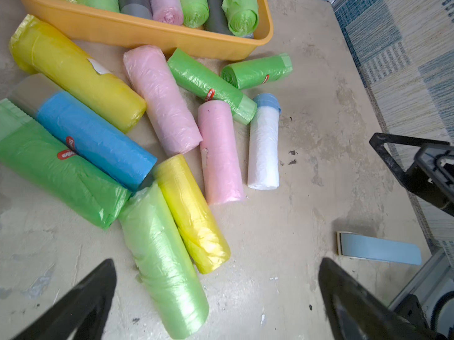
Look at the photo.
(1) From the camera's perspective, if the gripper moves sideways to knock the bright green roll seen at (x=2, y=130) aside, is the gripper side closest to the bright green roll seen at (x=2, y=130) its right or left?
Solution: Left
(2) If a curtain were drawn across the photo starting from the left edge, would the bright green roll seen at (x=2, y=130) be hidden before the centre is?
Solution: Yes
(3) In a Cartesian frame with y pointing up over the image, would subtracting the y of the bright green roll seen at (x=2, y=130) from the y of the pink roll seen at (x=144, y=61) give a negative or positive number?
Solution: Positive
